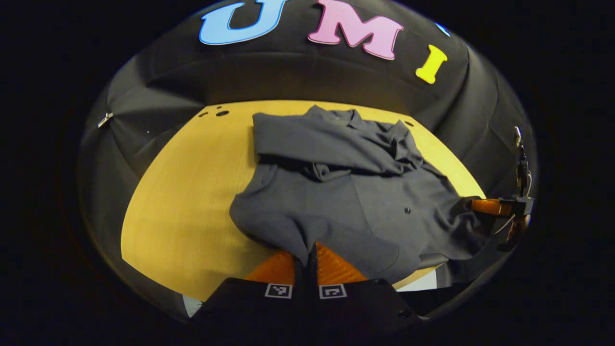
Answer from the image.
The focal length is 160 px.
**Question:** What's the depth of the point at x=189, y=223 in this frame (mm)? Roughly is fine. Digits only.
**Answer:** 188

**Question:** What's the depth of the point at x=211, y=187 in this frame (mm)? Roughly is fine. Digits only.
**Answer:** 248

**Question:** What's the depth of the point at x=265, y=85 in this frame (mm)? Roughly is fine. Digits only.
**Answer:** 509

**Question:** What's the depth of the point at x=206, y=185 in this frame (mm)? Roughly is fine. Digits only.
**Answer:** 250

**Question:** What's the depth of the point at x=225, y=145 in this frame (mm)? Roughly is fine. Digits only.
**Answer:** 346

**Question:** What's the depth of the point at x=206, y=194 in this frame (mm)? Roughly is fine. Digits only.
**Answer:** 236

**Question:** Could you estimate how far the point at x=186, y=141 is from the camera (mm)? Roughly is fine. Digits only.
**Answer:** 353

